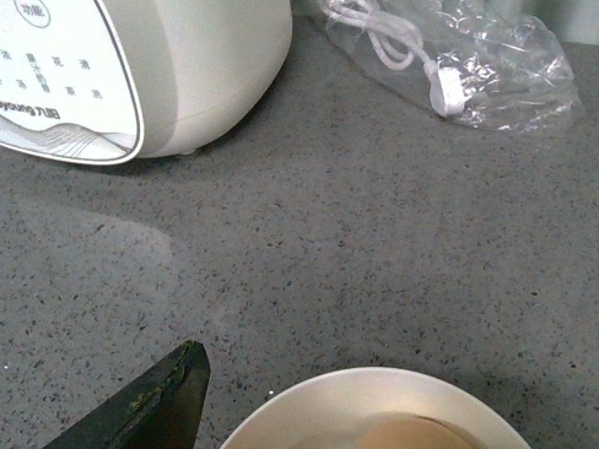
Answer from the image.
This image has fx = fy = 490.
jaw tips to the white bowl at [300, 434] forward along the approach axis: 4.1 cm
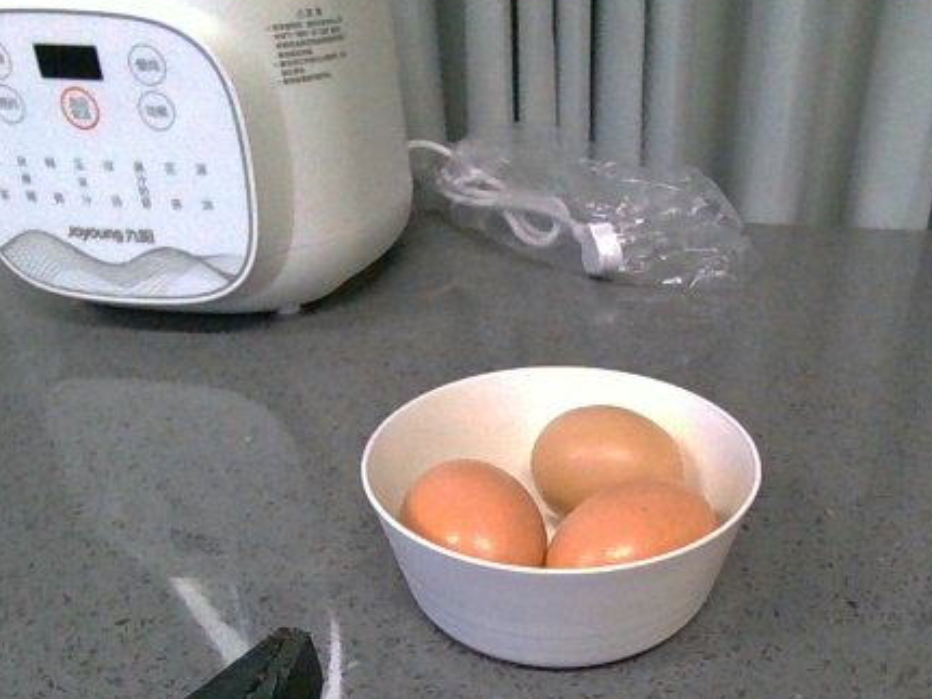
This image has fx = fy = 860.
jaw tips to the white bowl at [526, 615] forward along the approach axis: 9.9 cm
